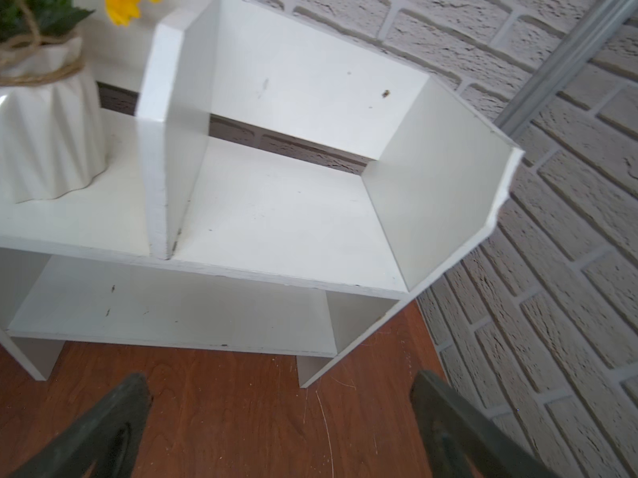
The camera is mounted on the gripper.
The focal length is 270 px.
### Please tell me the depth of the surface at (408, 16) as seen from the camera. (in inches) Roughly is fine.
Depth: 16 in.

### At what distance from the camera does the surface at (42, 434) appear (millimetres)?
It's roughly 243 mm from the lens.

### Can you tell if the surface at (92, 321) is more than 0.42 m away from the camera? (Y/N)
N

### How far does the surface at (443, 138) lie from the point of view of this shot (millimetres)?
227 mm from the camera.

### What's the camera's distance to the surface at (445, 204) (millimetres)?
216 mm or so.

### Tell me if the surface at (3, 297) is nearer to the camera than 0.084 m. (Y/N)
N

